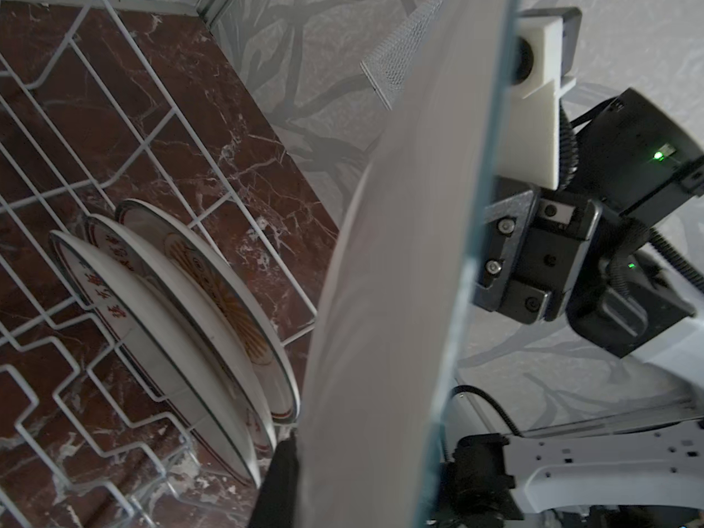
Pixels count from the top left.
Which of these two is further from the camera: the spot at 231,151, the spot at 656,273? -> spot at 231,151
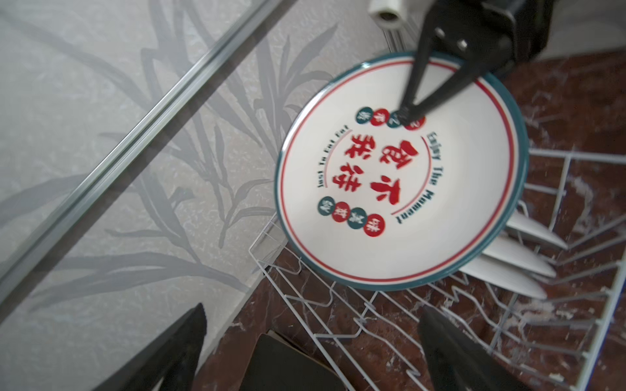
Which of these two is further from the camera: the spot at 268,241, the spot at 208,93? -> spot at 268,241
